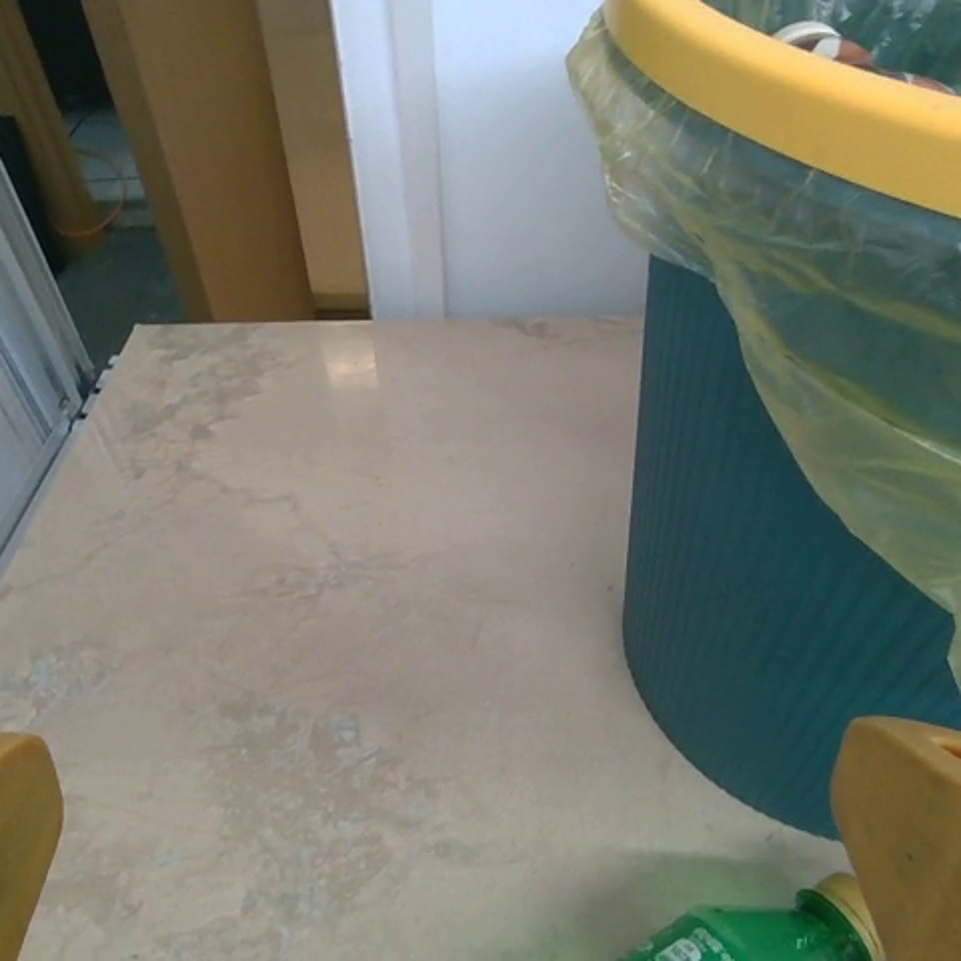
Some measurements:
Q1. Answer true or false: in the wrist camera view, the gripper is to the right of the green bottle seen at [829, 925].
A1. false

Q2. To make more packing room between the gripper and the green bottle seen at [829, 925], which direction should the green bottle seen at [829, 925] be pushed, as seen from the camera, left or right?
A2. right

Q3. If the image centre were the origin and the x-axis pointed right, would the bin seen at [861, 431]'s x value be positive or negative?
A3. positive

